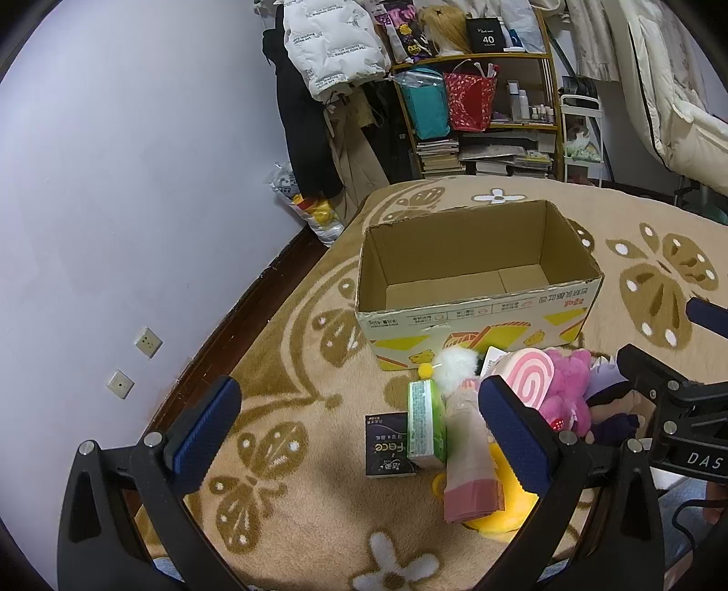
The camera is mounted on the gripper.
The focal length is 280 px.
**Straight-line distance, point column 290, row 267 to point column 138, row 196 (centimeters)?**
83.3 centimeters

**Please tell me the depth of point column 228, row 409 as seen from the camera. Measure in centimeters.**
8.9 centimeters

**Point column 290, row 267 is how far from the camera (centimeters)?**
139.5 centimeters

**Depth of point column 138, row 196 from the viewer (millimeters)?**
715 millimeters

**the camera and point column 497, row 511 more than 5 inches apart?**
Yes

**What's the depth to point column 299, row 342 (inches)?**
16.2 inches

